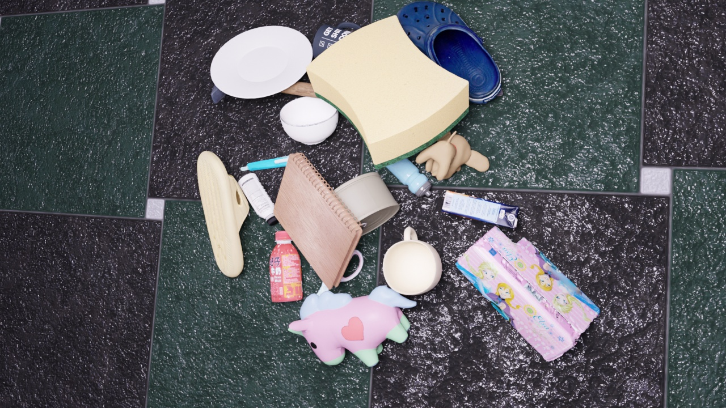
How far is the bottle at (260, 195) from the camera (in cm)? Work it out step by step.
Edges: (244, 175), (274, 224)
Actual span ≈ 11.9 cm
Span in pixels = sqrt((274 - 244)^2 + (224 - 175)^2) = 57 px
Focal length ≈ 520 px
Depth = focal length * actual span / span in pixels = 520 * 11.9 / 57 = 108.6 cm
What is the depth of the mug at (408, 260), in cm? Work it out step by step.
Edges: (389, 248), (435, 286)
Actual span ≈ 10.8 cm
Span in pixels = sqrt((435 - 389)^2 + (286 - 248)^2) = 60 px
Depth = focal length * actual span / span in pixels = 520 * 10.8 / 60 = 93.6 cm
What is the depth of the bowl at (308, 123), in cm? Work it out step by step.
Edges: (280, 120), (338, 120)
Actual span ≈ 11.4 cm
Span in pixels = 338 - 280 = 58 px
Depth = focal length * actual span / span in pixels = 520 * 11.4 / 58 = 102.2 cm
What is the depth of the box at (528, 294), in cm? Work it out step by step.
Edges: (474, 243), (574, 344)
Actual span ≈ 25.1 cm
Span in pixels = sqrt((574 - 474)^2 + (344 - 243)^2) = 142 px
Depth = focal length * actual span / span in pixels = 520 * 25.1 / 142 = 91.9 cm
